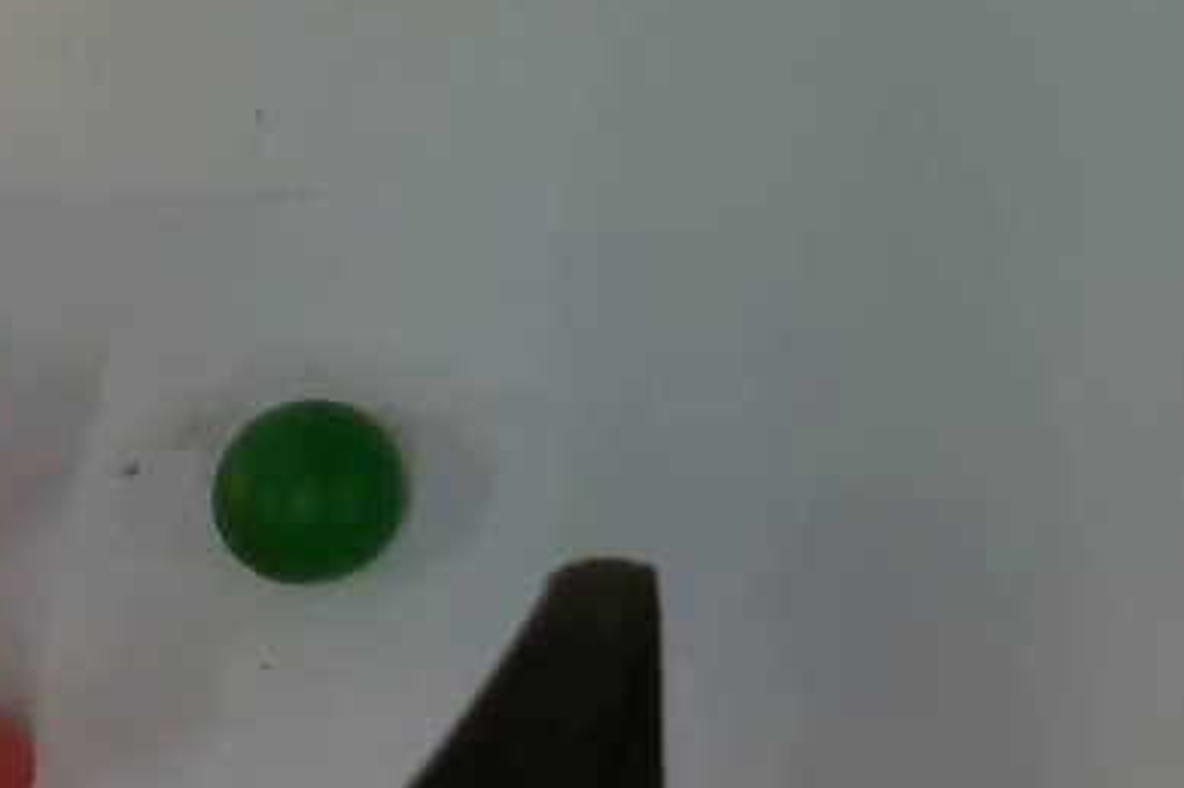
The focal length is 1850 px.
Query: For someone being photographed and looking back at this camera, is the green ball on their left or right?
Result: Right
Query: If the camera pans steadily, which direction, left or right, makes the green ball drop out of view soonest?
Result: Right
